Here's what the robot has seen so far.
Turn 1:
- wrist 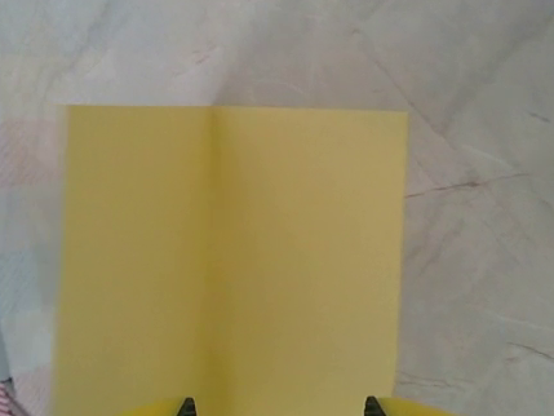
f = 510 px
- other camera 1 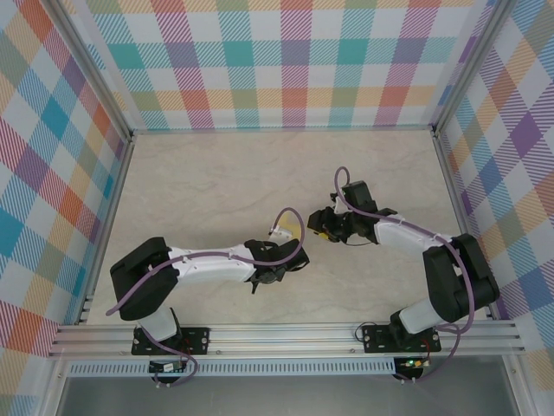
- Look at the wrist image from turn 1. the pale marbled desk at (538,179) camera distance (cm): 12.4
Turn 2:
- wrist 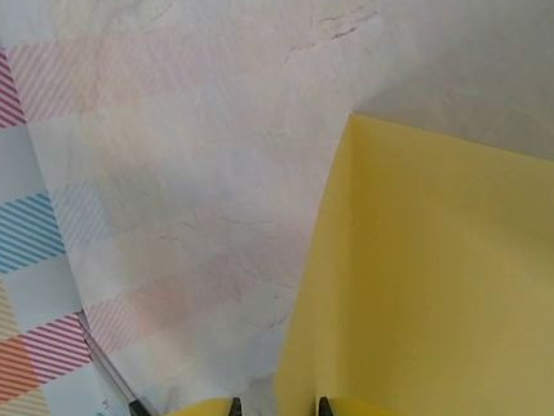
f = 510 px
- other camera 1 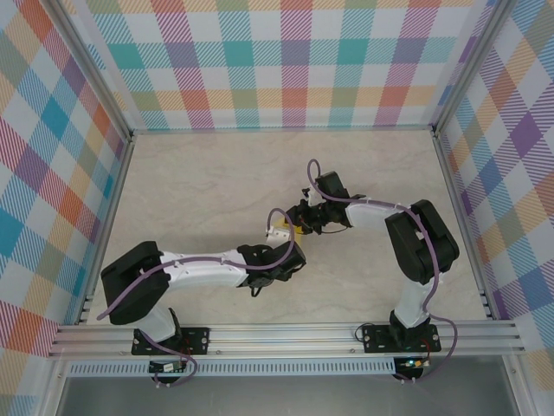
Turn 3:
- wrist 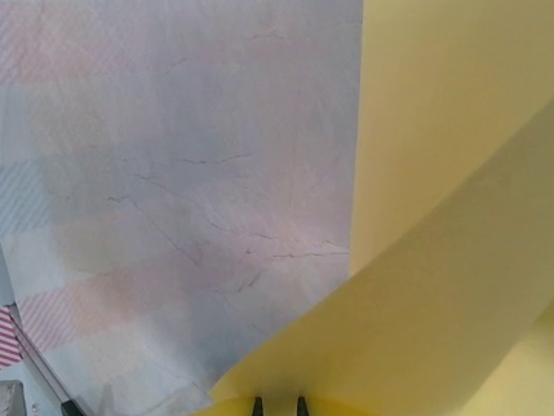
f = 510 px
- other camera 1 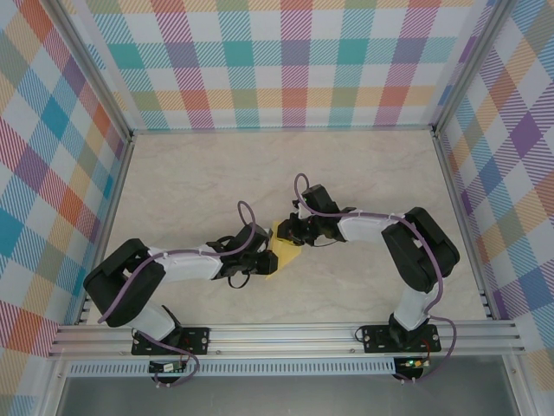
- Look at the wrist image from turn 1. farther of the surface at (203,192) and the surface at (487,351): surface at (203,192)
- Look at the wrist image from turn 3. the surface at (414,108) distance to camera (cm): 10.5
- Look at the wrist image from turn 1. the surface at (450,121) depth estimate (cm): 13.8
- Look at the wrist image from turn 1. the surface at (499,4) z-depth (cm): 12.4
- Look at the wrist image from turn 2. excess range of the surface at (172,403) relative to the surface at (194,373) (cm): 7.2
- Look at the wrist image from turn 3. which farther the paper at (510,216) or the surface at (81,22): surface at (81,22)
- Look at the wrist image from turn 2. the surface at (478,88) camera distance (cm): 10.7
